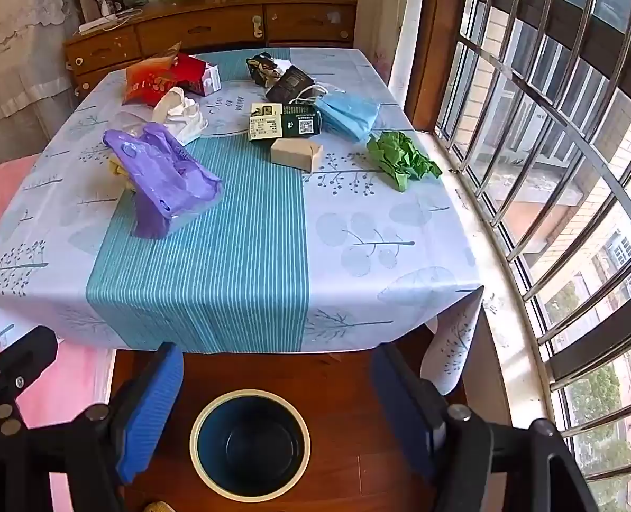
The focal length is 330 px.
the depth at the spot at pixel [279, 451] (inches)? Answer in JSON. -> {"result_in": 29.5}
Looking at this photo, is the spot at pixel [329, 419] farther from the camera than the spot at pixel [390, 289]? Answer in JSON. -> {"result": true}
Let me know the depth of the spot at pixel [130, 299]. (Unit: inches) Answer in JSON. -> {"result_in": 10.9}
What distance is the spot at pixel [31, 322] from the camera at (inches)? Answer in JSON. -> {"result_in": 12.1}
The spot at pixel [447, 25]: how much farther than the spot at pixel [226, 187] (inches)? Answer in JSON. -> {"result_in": 15.8}
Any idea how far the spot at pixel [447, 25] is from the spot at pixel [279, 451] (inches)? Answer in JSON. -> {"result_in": 53.1}
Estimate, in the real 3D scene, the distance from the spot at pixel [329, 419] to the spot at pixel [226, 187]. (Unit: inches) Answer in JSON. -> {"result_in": 28.0}
